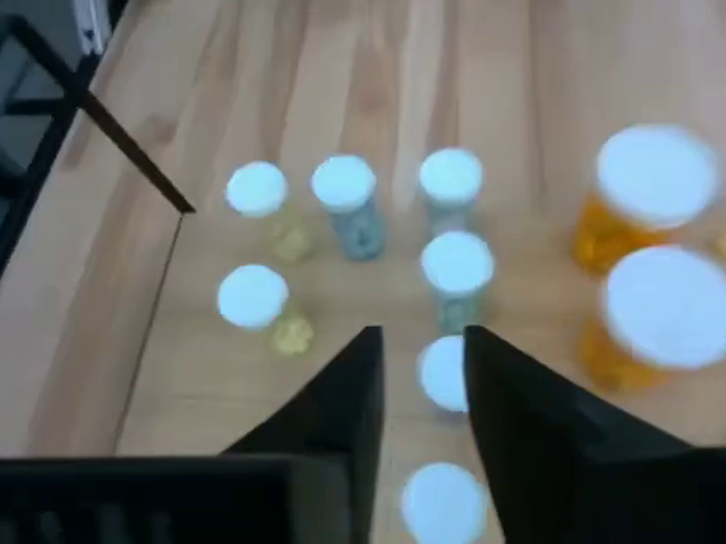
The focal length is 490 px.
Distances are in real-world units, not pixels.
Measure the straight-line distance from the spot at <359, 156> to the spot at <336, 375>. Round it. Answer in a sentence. Between the spot at <359, 156> and the spot at <336, 375>, the distance is 11 in.
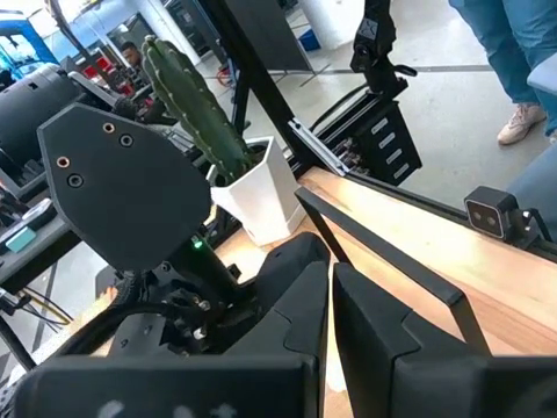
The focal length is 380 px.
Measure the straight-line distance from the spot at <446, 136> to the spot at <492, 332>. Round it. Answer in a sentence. Between the spot at <446, 136> and the spot at <492, 332>, the distance is 74 in.
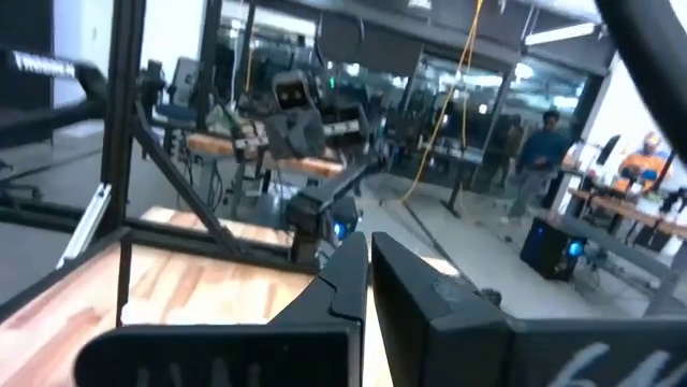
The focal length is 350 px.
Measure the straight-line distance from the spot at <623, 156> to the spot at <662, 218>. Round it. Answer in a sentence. Between the spot at <623, 156> and the spot at <662, 218>, the distance is 37 in.
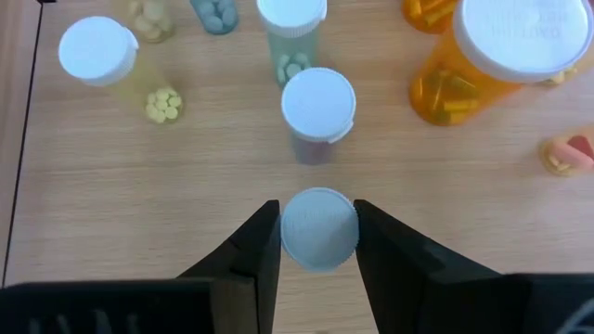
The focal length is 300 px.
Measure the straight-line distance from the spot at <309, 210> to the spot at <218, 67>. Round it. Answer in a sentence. Between the spot at <309, 210> and the spot at <218, 67>, the distance is 5 in.
